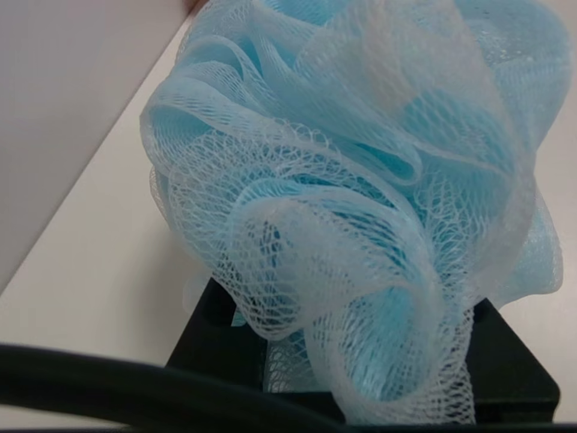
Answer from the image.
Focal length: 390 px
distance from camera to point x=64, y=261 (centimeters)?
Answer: 26.3 centimeters, roughly.
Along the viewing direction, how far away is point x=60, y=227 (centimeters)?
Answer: It's about 27.5 centimeters away.
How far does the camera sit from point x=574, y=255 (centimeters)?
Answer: Roughly 21.1 centimeters.
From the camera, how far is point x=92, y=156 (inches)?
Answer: 11.6 inches.
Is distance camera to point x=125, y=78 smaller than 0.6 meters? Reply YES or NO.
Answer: YES
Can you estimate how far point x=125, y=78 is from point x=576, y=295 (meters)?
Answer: About 0.331 meters.
